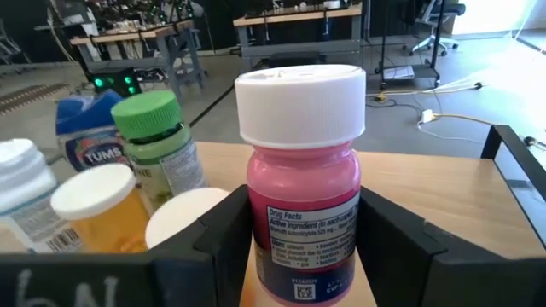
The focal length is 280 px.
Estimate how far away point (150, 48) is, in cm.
325.8
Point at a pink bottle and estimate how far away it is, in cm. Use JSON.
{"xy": [300, 102], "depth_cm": 6.8}
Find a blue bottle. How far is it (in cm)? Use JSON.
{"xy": [90, 140], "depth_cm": 23.2}
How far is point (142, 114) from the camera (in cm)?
17.6
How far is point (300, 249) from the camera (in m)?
0.082
